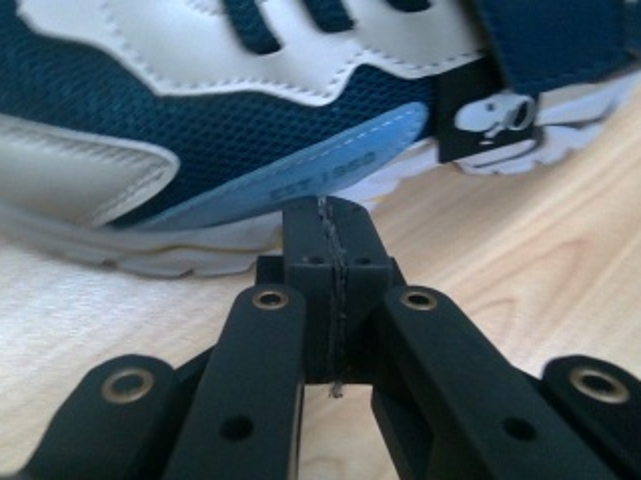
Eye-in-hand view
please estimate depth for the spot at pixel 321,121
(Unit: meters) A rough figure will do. 0.10 meters
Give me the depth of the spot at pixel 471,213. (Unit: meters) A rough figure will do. 0.15 meters
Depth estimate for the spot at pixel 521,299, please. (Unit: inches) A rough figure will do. 6 inches
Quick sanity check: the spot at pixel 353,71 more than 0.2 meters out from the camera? no
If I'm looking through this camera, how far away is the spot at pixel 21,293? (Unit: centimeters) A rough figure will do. 11 centimeters
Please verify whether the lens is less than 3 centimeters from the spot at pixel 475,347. no
